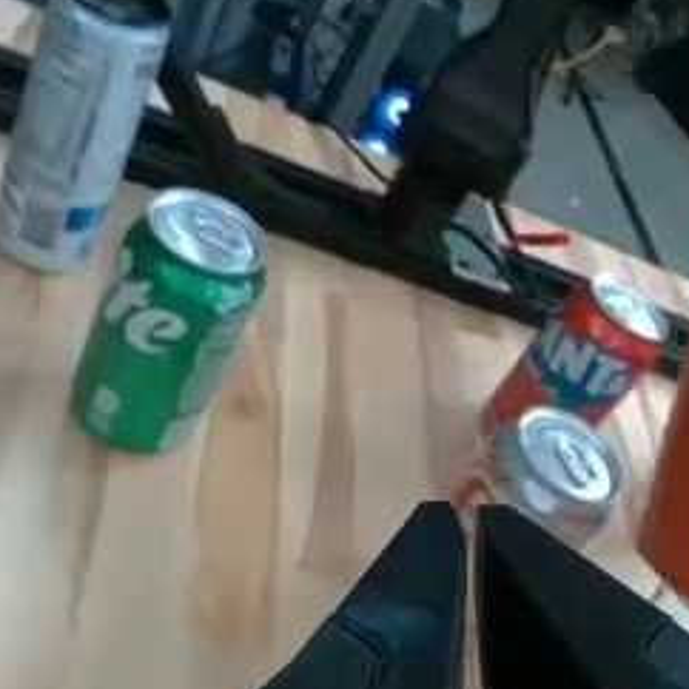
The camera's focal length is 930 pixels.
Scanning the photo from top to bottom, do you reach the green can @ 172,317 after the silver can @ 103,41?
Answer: yes
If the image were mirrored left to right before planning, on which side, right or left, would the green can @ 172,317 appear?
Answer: right
